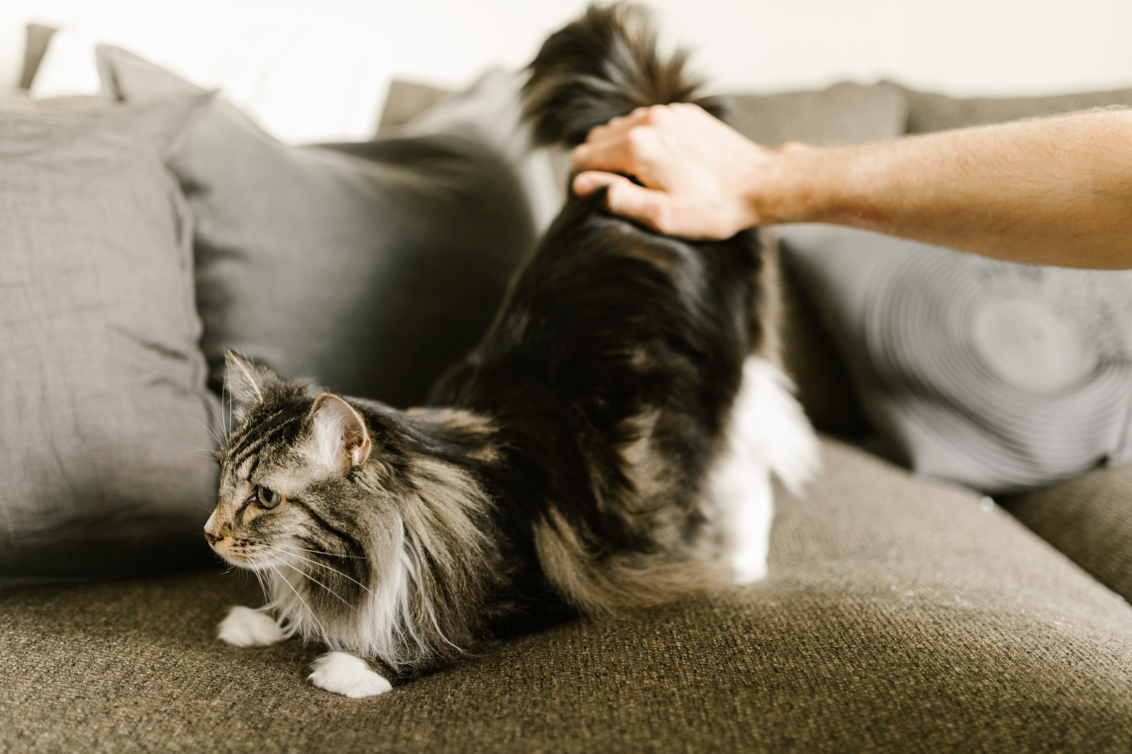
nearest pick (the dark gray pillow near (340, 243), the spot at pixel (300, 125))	the dark gray pillow near (340, 243)
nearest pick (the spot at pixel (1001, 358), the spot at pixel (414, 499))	the spot at pixel (414, 499)
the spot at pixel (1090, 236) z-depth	525mm
